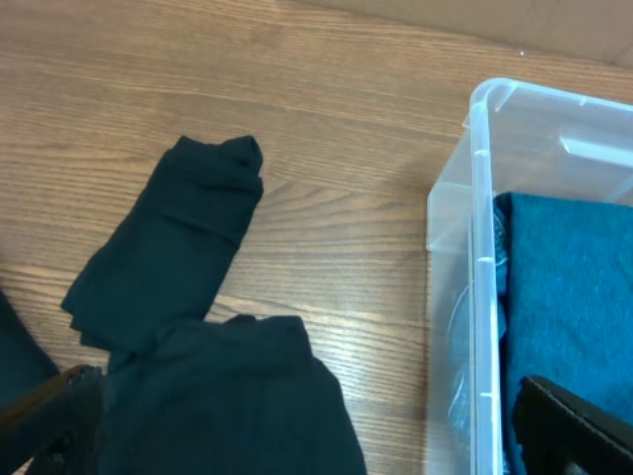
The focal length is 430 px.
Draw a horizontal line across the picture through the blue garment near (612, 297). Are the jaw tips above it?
No.
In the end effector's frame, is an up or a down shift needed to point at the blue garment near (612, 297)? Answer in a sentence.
The gripper should go down.
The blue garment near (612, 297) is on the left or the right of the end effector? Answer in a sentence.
For the blue garment near (612, 297), it's right.
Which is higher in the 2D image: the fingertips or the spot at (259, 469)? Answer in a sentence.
In the 2D image, the fingertips appear higher than the spot at (259, 469).
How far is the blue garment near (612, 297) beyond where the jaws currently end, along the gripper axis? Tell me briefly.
21.5 centimetres or so.
